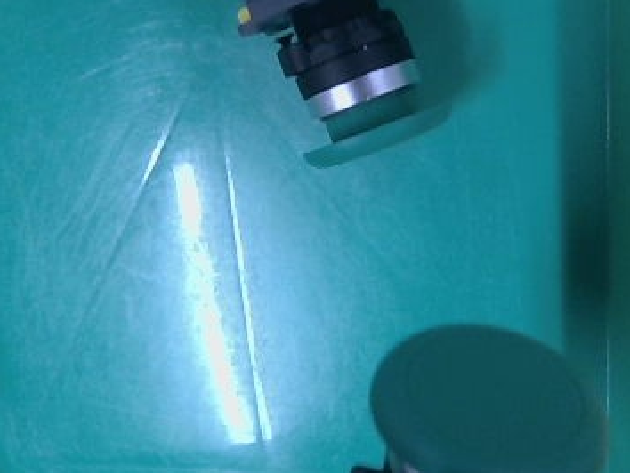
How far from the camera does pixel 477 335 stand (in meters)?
0.177

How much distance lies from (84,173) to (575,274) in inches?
5.71

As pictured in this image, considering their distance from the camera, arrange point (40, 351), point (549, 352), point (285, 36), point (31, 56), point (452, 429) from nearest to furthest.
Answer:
point (452, 429) < point (549, 352) < point (285, 36) < point (31, 56) < point (40, 351)

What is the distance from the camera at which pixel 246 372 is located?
0.257 metres

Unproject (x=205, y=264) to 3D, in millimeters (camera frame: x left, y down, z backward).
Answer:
(32, 8, -249)

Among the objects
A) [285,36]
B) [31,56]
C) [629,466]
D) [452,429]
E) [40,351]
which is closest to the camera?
[452,429]

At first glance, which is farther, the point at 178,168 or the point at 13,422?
the point at 13,422

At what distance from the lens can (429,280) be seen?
9.16 inches

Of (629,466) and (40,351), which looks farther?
(40,351)

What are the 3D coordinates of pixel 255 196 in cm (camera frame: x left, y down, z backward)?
(1.7, -1.1, -23.9)

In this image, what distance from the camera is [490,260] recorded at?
0.226m

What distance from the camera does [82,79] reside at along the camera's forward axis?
0.242 m

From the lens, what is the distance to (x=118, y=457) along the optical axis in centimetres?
27.9

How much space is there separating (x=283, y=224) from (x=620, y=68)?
0.329ft

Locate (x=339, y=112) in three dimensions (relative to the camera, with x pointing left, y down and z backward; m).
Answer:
(-0.006, -0.030, -0.199)

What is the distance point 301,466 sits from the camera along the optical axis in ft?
0.858

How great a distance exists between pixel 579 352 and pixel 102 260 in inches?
5.68

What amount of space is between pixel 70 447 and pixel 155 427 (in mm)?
33

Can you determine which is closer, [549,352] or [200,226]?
[549,352]

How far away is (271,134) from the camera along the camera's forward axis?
233 millimetres

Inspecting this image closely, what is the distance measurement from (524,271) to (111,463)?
6.00 inches

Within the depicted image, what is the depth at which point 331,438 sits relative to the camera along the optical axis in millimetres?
256

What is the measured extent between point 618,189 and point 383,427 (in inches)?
3.83
